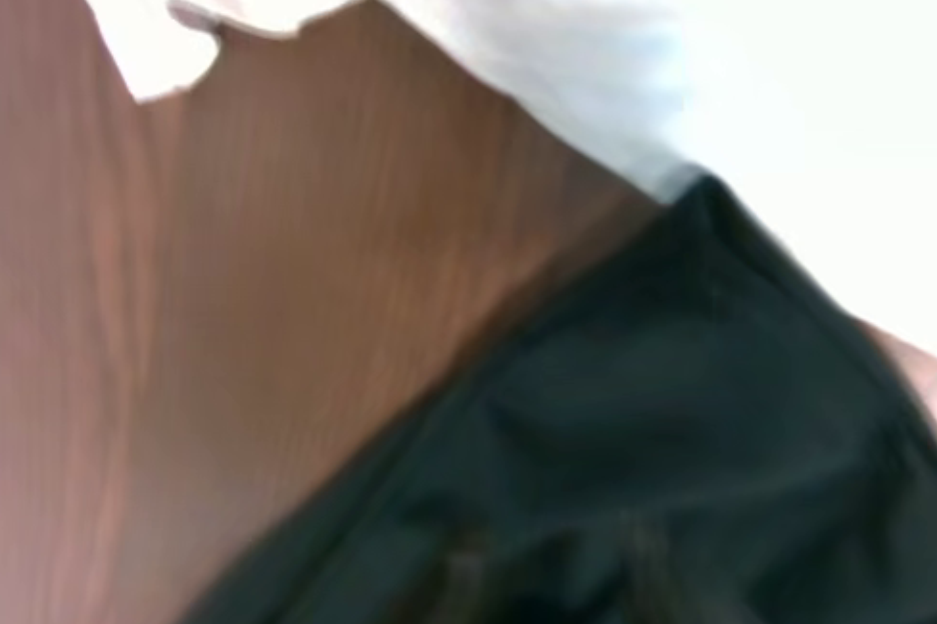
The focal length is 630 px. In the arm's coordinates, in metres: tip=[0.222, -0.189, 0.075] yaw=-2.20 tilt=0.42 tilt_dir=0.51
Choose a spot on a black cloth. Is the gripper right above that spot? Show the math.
Black cloth: at (674, 390)
Spot straight below the gripper: (672, 382)
Error right in the picture: about 0.000 m
Error up in the picture: about -0.002 m
Picture right, in the arm's axes = (cos(yaw), sin(yaw)) = (cos(-2.20), sin(-2.20)) = (-0.589, -0.808)
Picture up, in the arm's axes = (-sin(yaw), cos(yaw)) = (0.808, -0.589)
Move = error right * picture right + error up * picture up = 0.000 * (-0.589, -0.808) + (-0.002) * (0.808, -0.589) = (-0.002, 0.001) m
Target = tip + move = (0.222, -0.189) + (-0.002, 0.001) = (0.220, -0.188) m
Length of the move = sqrt((-0.002)^2 + 0.001^2) = 0.002 m
Lined up (within 0.02 m)? 0.002 < 0.02, so yes
